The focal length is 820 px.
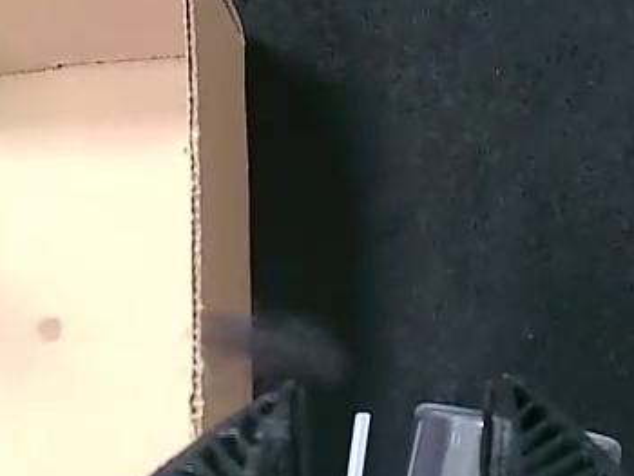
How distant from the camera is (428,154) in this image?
20.0 cm

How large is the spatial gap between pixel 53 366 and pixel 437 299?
0.314 ft

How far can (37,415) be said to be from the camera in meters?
0.20

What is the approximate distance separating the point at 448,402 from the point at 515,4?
9.8cm

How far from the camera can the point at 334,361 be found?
0.634 ft

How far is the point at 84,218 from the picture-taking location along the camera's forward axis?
21.2 centimetres

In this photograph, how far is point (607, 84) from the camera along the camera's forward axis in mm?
195

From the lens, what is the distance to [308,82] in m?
0.21

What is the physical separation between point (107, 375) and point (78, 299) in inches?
0.82

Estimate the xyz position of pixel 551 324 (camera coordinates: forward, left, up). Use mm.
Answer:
(185, -54, -20)

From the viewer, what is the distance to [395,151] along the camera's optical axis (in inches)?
7.93

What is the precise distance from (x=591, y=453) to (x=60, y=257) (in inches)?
5.71

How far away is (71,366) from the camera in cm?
20.4

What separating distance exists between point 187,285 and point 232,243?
0.077 feet

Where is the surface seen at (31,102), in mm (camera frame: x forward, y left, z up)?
(222, 74, 35)

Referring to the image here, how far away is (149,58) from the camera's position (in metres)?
0.22

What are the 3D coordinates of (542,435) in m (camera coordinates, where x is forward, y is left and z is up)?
(0.116, -0.033, -0.029)

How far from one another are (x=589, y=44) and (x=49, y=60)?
134 millimetres
